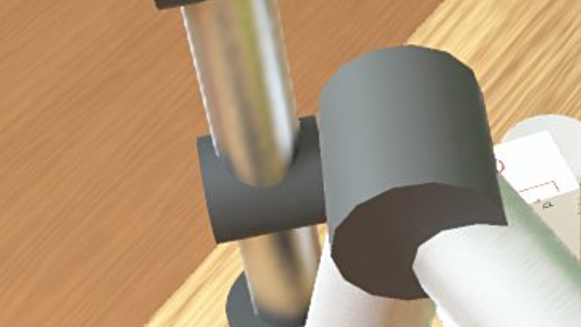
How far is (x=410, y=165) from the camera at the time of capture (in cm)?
53.2

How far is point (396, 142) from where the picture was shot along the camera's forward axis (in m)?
0.540

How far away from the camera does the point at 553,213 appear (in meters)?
1.092

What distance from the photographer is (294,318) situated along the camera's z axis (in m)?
1.187

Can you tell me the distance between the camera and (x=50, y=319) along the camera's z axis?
8.040 feet

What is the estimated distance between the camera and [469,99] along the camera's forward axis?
56.6cm

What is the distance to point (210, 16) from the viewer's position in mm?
967
